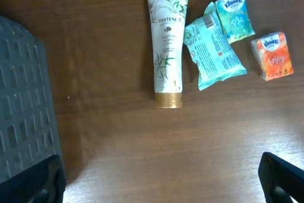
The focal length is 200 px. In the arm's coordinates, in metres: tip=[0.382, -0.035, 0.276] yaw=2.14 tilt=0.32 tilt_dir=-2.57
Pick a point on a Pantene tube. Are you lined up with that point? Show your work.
Pantene tube: at (167, 45)
Spot straight below the gripper: (162, 95)
Error right in the image ≈ 0.008 m
Error up in the image ≈ 0.081 m
Image right, in the arm's axes = (cos(yaw), sin(yaw)) = (cos(2.14), sin(2.14)) = (-0.539, 0.842)
Image up, in the arm's axes = (-sin(yaw), cos(yaw)) = (-0.842, -0.539)
Move = error right * image right + error up * image up = 0.008 * (-0.539, 0.842) + 0.081 * (-0.842, -0.539) = (-0.073, -0.037) m
Target = tip + move = (0.382, -0.035) + (-0.073, -0.037) = (0.309, -0.072) m
Distance to move = sqrt((-0.073)^2 + (-0.037)^2) = 0.082 m
Lined up (within 0.02 m)? 0.082 >= 0.02, so no
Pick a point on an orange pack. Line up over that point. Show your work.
Orange pack: at (274, 56)
Spot straight below the gripper: (162, 95)
Error right in the image ≈ 0.192 m
Error up in the image ≈ 0.066 m
Image right, in the arm's axes = (cos(yaw), sin(yaw)) = (cos(2.14), sin(2.14)) = (-0.539, 0.842)
Image up, in the arm's axes = (-sin(yaw), cos(yaw)) = (-0.842, -0.539)
Move = error right * image right + error up * image up = 0.192 * (-0.539, 0.842) + 0.066 * (-0.842, -0.539) = (-0.159, 0.126) m
Target = tip + move = (0.382, -0.035) + (-0.159, 0.126) = (0.223, 0.091) m
Distance to move = sqrt((-0.159)^2 + 0.126^2) = 0.203 m
Already lined up (within 0.02 m)? 0.203 >= 0.02, so no
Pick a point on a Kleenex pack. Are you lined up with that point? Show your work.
Kleenex pack: at (235, 16)
Spot straight below the gripper: (162, 95)
Error right in the image ≈ 0.119 m
Error up in the image ≈ 0.130 m
Image right, in the arm's axes = (cos(yaw), sin(yaw)) = (cos(2.14), sin(2.14)) = (-0.539, 0.842)
Image up, in the arm's axes = (-sin(yaw), cos(yaw)) = (-0.842, -0.539)
Move = error right * image right + error up * image up = 0.119 * (-0.539, 0.842) + 0.130 * (-0.842, -0.539) = (-0.174, 0.030) m
Target = tip + move = (0.382, -0.035) + (-0.174, 0.030) = (0.208, -0.005) m
Distance to move = sqrt((-0.174)^2 + 0.030^2) = 0.177 m
Lined up (within 0.02 m)? 0.177 >= 0.02, so no
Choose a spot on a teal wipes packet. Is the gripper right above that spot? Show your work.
Teal wipes packet: at (214, 54)
Spot straight below the gripper: (162, 95)
Error right in the image ≈ 0.085 m
Error up in the image ≈ 0.068 m
Image right, in the arm's axes = (cos(yaw), sin(yaw)) = (cos(2.14), sin(2.14)) = (-0.539, 0.842)
Image up, in the arm's axes = (-sin(yaw), cos(yaw)) = (-0.842, -0.539)
Move = error right * image right + error up * image up = 0.085 * (-0.539, 0.842) + 0.068 * (-0.842, -0.539) = (-0.103, 0.035) m
Target = tip + move = (0.382, -0.035) + (-0.103, 0.035) = (0.279, 0.000) m
Distance to move = sqrt((-0.103)^2 + 0.035^2) = 0.109 m
Lined up (within 0.02 m)? 0.109 >= 0.02, so no
